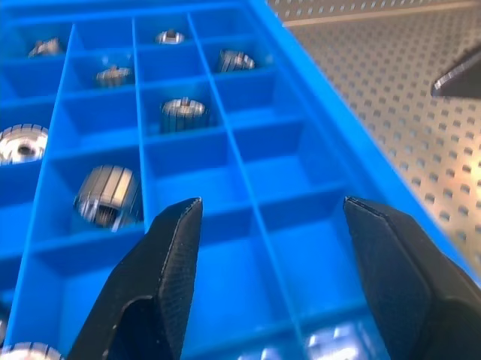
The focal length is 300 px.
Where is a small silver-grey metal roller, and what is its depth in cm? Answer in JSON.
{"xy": [107, 202], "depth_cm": 14.8}
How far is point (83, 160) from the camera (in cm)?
16.4
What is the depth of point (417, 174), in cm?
22.0
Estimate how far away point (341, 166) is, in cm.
15.0
